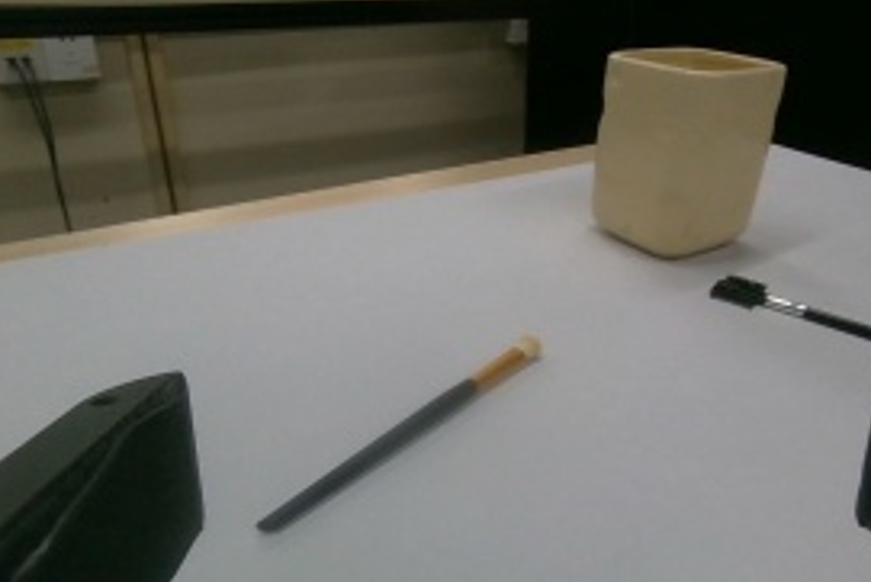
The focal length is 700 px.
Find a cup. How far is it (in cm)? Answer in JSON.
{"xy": [692, 98], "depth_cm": 37.7}
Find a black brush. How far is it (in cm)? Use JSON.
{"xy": [737, 291], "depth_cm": 38.7}
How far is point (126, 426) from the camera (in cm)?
7.7
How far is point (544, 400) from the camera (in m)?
0.30
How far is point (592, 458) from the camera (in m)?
0.27
